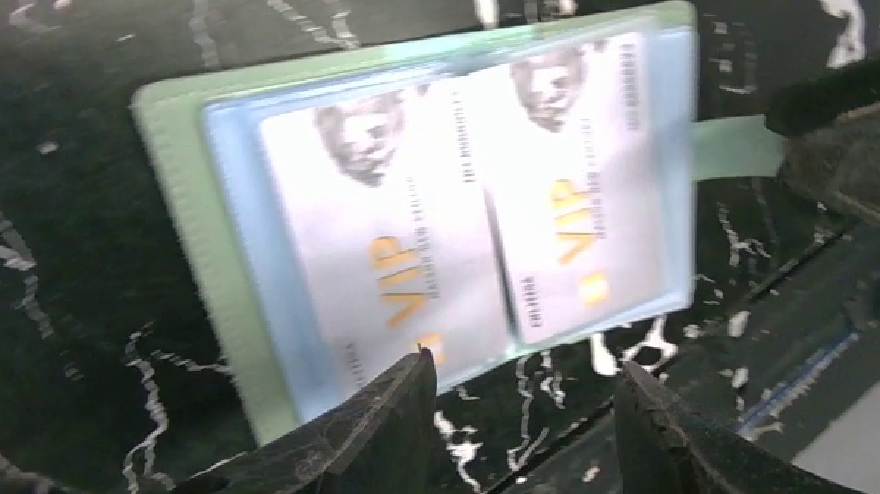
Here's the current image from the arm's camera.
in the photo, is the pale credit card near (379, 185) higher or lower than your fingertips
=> higher
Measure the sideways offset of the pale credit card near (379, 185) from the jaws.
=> 37 millimetres left
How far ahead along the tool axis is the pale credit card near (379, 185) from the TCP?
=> 47 millimetres
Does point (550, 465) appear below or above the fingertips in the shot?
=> below
